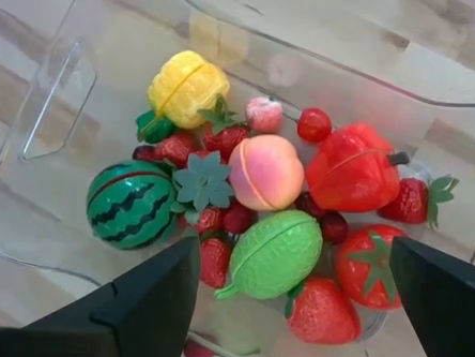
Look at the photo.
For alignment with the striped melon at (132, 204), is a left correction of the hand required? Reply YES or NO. YES
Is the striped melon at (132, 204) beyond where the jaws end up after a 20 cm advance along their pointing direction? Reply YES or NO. NO
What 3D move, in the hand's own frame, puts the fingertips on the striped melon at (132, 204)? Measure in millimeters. Left: 100 mm, down: 29 mm, forward: 109 mm
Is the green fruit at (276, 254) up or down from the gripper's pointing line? Down
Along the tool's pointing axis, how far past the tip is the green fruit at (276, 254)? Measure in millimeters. 100 mm
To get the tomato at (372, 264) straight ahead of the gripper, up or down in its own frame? Down
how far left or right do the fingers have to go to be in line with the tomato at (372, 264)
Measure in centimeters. Right: 5.0 cm
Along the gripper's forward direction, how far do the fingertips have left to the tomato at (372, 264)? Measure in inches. 3.4 in
